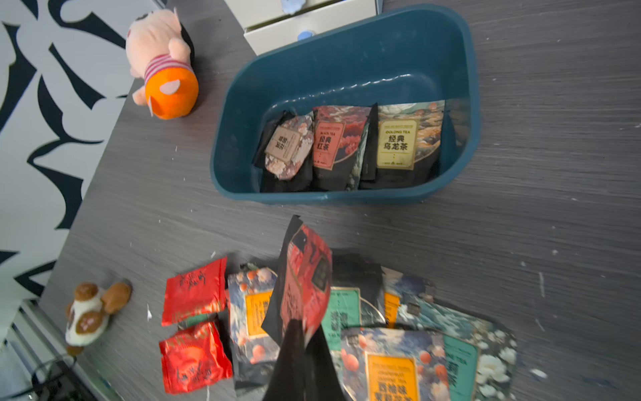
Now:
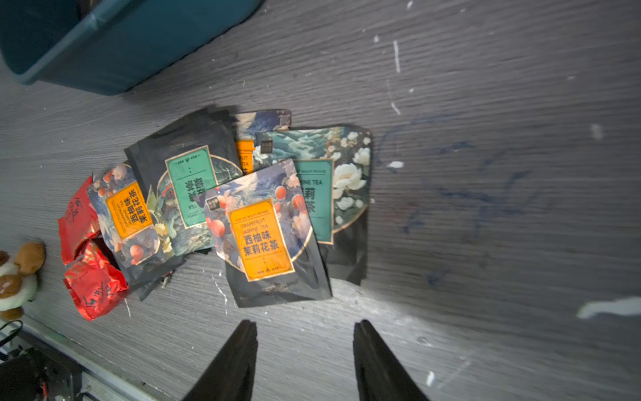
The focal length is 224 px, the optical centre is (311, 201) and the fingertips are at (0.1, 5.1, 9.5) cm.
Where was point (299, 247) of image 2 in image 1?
out of view
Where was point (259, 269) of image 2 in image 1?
out of view
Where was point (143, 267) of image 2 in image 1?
[257, 368]
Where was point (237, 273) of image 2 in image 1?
out of view
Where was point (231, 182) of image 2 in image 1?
[376, 329]
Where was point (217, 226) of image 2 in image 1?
[350, 361]
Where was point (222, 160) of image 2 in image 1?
[369, 304]
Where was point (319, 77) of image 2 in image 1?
[466, 269]
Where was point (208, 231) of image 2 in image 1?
[339, 361]
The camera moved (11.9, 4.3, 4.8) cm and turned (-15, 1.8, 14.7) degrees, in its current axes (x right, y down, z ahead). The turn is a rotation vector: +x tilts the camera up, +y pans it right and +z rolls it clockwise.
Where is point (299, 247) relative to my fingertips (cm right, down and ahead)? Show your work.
In image 1: out of view, so can't triangulate
Estimated depth ≈ 14.1 cm
Right of the camera ≈ -0.8 cm
Down from the camera ≈ 2.6 cm
From the fingertips = (right, down, depth) − fingertips = (-0.8, 2.6, 14.1) − (0.1, 5.1, 9.5) = (-0.9, -2.5, 4.6) cm
If I closed now, would that point be between the fingertips? no
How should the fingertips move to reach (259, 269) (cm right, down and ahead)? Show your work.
In image 1: out of view, so can't triangulate
Estimated depth ≈ 14.8 cm
Right of the camera ≈ -3.4 cm
Down from the camera ≈ 4.1 cm
From the fingertips = (right, down, depth) − fingertips = (-3.4, 4.1, 14.8) − (0.1, 5.1, 9.5) = (-3.5, -1.0, 5.3) cm
If I closed now, would that point be between the fingertips? no
